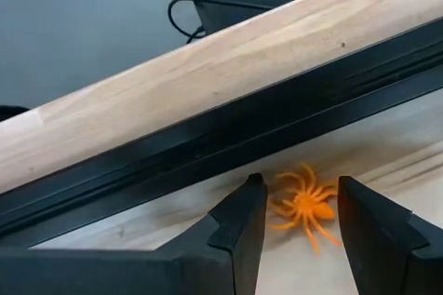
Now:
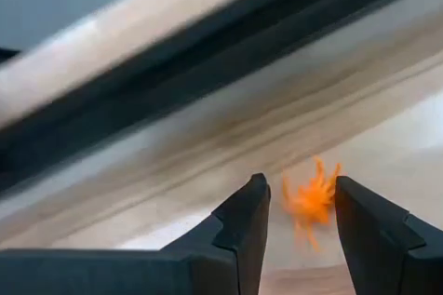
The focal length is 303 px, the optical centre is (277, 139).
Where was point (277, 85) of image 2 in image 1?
[212, 192]
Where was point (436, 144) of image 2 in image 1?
hidden
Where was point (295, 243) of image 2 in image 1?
out of view
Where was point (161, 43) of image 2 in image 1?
[95, 155]
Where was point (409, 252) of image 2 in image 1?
on the gripper
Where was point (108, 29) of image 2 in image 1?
[48, 125]
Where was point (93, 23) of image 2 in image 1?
[34, 118]
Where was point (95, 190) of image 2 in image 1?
hidden
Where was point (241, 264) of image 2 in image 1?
on the gripper
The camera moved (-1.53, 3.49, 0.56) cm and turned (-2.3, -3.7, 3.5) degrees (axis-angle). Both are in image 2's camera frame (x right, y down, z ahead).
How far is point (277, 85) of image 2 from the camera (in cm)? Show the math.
Same point in image 1: (212, 192)
Lens distortion: small
Corrected for the turn = (212, 192) rotated by (2.3, 3.7, -3.5) degrees = (235, 182)
Shift in y = 182 - 85 = 97 px
Pixels from centre = 182 - 139 = 43 px
Depth = (focal length * move down - pixels from centre * move ahead) / shift = (303 * 3.49 - 43 * 0.56) / 97 = (1057.47 - 24.08) / 97 = 1033.39 / 97 = 10.7 cm
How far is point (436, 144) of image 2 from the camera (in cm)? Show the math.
Same point in image 1: hidden, so can't triangulate
Estimated depth ≈ 10.4 cm
